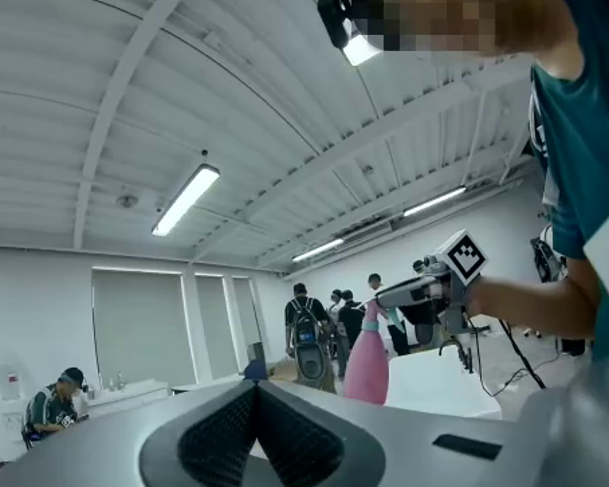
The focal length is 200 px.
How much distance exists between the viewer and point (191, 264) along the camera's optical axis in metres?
3.580

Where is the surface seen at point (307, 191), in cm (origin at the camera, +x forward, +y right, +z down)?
(294.5, 5.7, -75.1)

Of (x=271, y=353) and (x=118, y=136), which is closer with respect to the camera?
(x=118, y=136)

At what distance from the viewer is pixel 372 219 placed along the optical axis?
4.500 m

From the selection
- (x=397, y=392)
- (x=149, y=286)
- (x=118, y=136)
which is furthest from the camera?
(x=149, y=286)

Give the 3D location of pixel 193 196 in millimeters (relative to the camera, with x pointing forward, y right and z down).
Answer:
(1727, -1014, -475)

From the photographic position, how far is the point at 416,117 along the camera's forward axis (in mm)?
1878

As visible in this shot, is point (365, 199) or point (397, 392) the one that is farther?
point (365, 199)

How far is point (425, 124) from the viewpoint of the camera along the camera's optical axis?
2252 millimetres

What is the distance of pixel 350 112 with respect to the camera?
74.74 inches

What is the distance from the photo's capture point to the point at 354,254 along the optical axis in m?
4.910

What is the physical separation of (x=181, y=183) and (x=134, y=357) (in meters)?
2.659

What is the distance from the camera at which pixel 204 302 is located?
3570 millimetres

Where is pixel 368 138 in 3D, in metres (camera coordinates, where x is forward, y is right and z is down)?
(2.085, 0.684, -1.100)

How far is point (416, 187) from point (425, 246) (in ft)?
5.142

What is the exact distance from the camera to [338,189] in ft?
10.271

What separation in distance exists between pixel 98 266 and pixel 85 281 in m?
0.319

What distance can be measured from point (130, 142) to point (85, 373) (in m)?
2.894

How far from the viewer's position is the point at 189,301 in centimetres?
325.2

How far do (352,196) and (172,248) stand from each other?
125.77 inches

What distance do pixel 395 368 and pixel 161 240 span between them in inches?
144.68

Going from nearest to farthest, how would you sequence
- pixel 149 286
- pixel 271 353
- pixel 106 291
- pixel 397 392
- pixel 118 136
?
pixel 118 136 → pixel 397 392 → pixel 106 291 → pixel 149 286 → pixel 271 353
